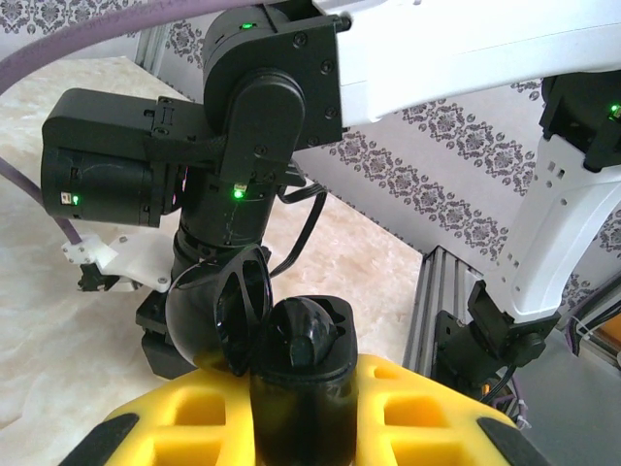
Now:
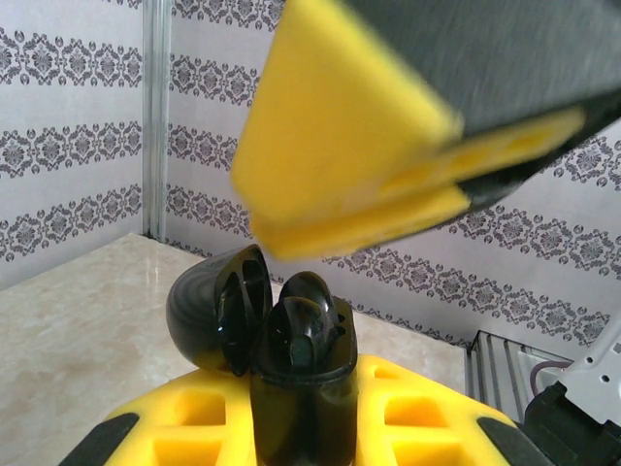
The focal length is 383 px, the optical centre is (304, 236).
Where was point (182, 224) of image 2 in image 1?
[180, 67]
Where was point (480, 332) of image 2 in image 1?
[438, 247]
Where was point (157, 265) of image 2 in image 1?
[150, 96]
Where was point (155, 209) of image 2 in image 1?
[154, 40]
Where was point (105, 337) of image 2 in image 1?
hidden
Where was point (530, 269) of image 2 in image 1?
[503, 201]
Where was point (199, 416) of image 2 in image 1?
moved
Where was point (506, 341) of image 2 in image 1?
[458, 260]
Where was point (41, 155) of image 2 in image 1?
out of view
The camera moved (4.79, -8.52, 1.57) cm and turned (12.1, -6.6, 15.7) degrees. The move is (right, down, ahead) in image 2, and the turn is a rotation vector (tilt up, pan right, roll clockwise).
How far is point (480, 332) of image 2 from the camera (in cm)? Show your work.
Same point in image 1: (438, 247)
Lens distortion: small
Without the rotation = (438, 247) rotated by (-12.1, 6.6, -15.7) degrees = (502, 285)
Disparity in y = 285 - 332 = -47 px
Pixels from centre = 285 - 236 = 49 px
Depth = (focal length * move down - pixels from centre * move ahead) / disparity = (383 * (-8.52) - 49 * 1.57) / (-47) = (-3263.16 - 76.93) / (-47) = -3340.09 / (-47) = 71.1 cm
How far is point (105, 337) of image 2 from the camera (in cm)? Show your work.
Same point in image 1: hidden, so can't triangulate
Depth by eye ≈ 53.4 cm
